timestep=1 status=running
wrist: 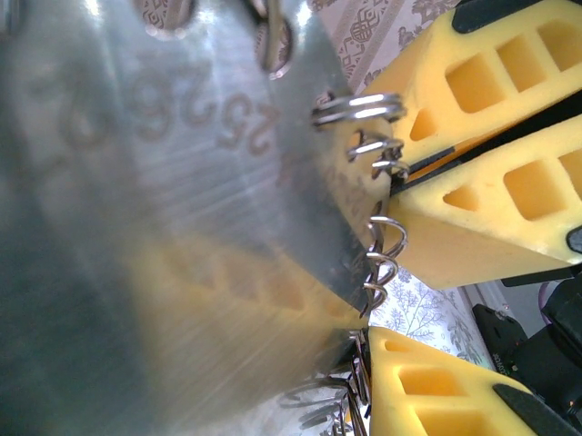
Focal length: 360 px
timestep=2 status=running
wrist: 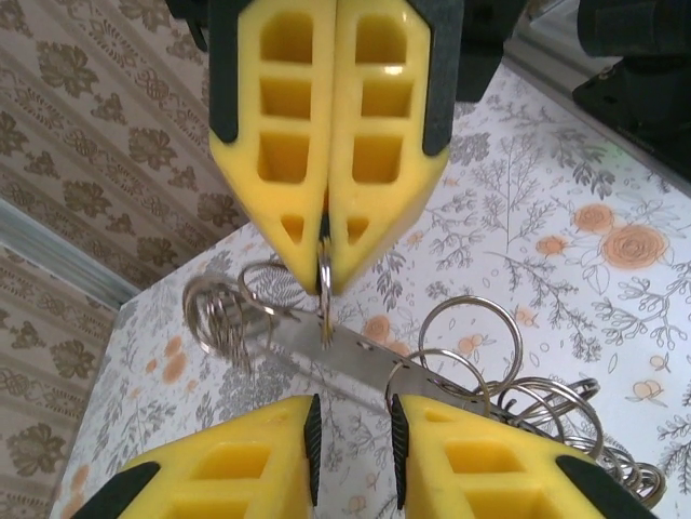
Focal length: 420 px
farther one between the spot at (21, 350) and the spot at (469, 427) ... The spot at (21, 350)
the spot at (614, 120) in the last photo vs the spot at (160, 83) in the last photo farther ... The spot at (160, 83) in the last photo
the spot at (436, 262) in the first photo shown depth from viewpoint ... 3.1 inches
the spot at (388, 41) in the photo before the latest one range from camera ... 19.6 inches
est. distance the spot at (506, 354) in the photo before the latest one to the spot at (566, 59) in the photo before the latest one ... 16.1 inches
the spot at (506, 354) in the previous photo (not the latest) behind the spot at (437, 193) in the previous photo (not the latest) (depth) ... 12.8 inches
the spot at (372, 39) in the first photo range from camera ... 19.7 inches
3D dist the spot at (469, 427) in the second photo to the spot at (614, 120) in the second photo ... 15.7 inches
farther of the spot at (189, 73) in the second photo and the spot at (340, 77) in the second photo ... The spot at (189, 73) in the second photo
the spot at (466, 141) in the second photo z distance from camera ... 19.1 inches
